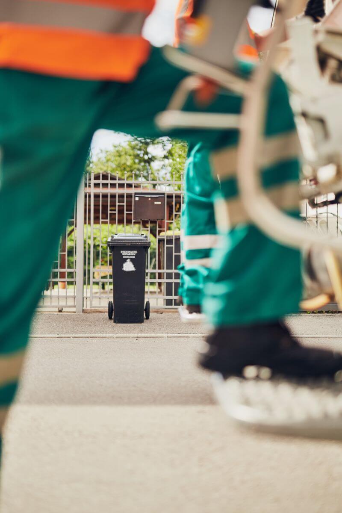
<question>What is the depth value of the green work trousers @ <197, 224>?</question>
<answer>4.44 meters</answer>
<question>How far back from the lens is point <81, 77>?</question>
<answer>3.94 meters</answer>
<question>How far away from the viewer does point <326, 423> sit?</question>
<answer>3.94 meters</answer>
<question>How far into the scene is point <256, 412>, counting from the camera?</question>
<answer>3.97 meters</answer>
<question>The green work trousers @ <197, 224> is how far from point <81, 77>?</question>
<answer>0.99 meters</answer>
